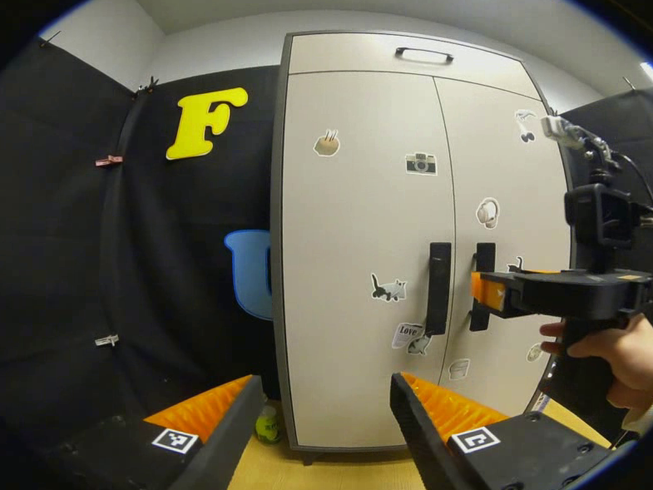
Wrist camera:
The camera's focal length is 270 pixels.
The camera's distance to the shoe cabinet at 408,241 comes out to 372 mm.
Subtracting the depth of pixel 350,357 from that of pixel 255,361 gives 410 mm.
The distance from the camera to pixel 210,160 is 771 mm.
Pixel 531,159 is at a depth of 341 mm.
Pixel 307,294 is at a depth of 388 mm.
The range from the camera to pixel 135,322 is 748 mm.
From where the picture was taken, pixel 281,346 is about 395 mm away.
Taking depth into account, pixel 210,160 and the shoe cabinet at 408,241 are 707 mm apart.
